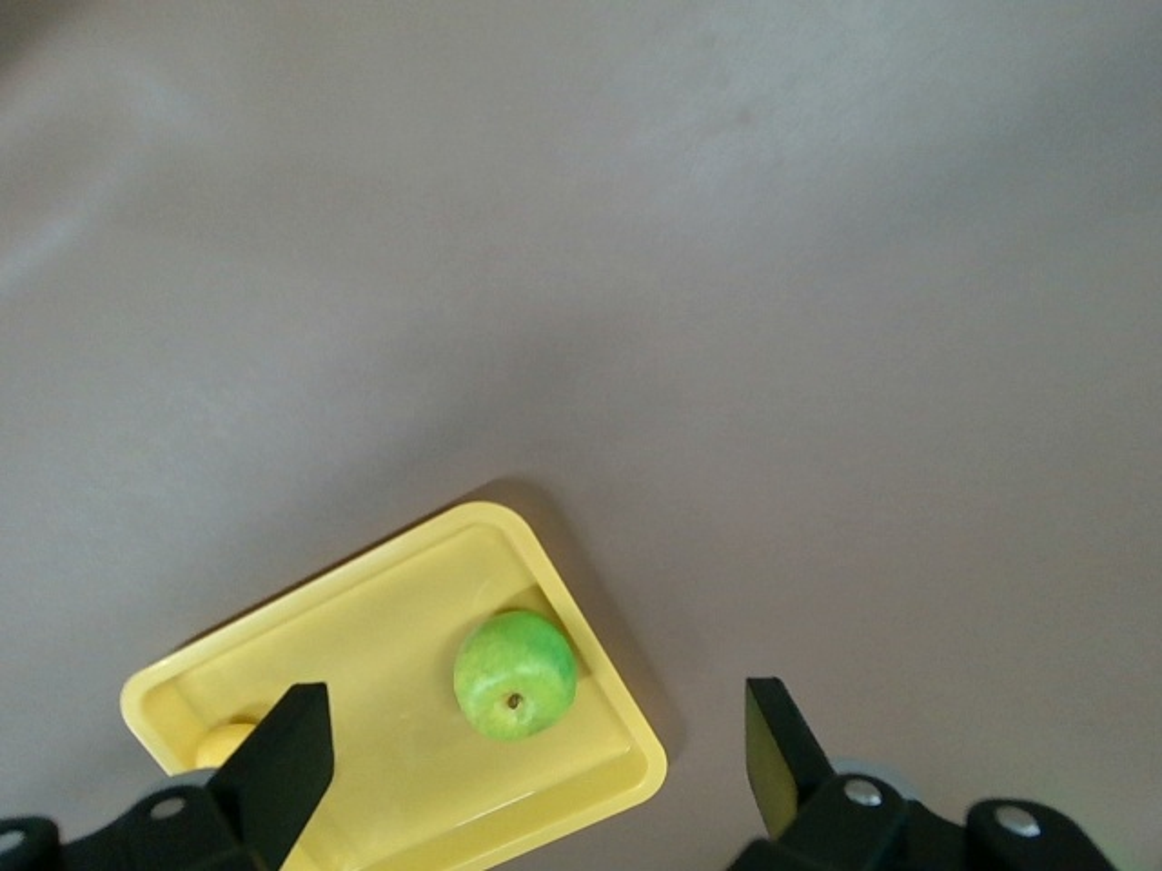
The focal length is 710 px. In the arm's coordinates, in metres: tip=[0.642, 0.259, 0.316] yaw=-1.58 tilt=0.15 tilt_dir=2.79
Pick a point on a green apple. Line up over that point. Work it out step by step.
Green apple: at (514, 675)
Going straight down, the gripper lands at: (587, 407)
Offset right in the picture ≈ -0.046 m
Offset up in the picture ≈ -0.159 m
Picture right, in the arm's axes = (cos(yaw), sin(yaw)) = (cos(-1.58), sin(-1.58)) = (-0.009, -1.000)
Picture up, in the arm's axes = (-sin(yaw), cos(yaw)) = (1.000, -0.009)
Move = offset right · picture right + offset up · picture up = -0.046 · (-0.009, -1.000) + (-0.159) · (1.000, -0.009) = (-0.159, 0.047) m
Target = tip + move = (0.642, 0.259) + (-0.159, 0.047) = (0.483, 0.306) m
Distance to move = √((-0.159)² + 0.047²) = 0.166 m
Lined up already (within 0.02 m)? 0.166 ≥ 0.02, so no
